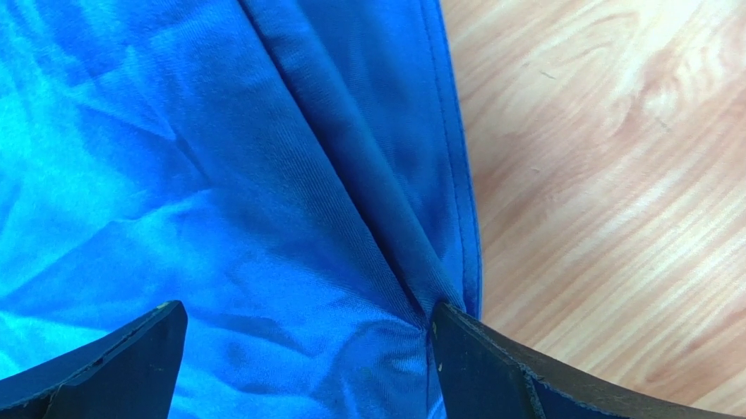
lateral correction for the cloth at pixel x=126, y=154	left
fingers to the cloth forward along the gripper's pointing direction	6.1cm
